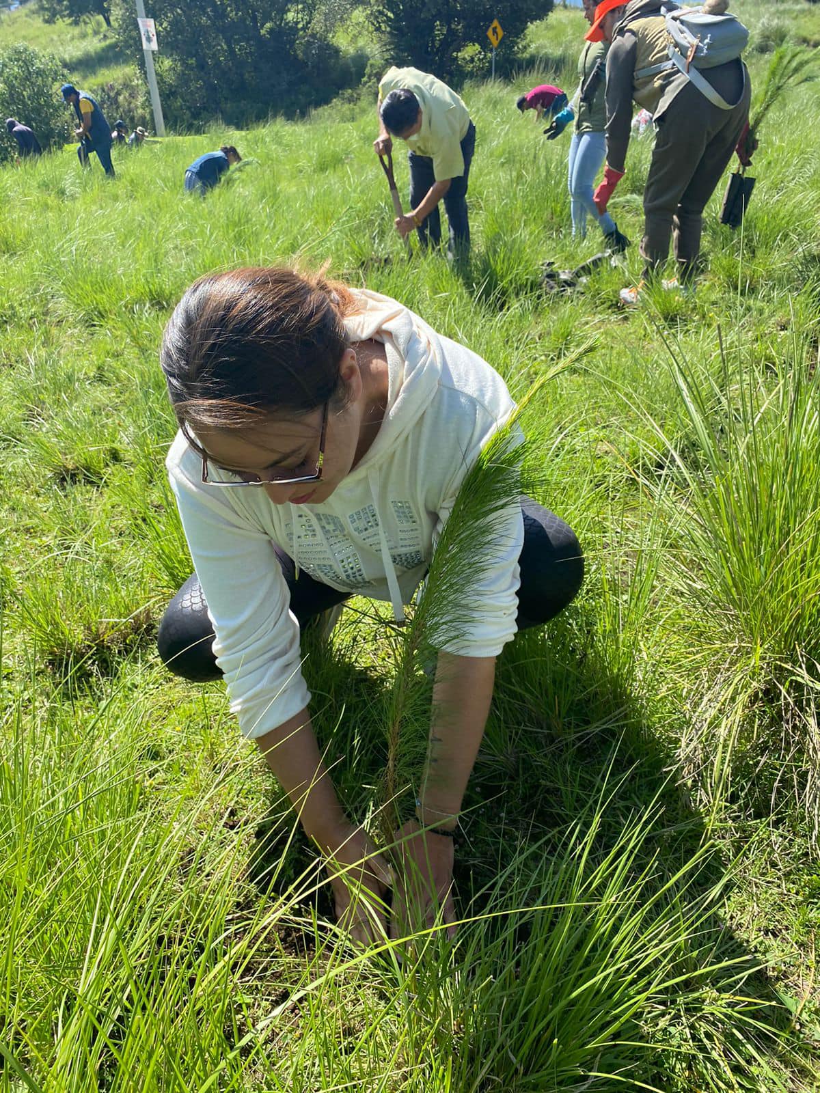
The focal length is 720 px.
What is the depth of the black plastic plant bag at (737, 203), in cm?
365.8
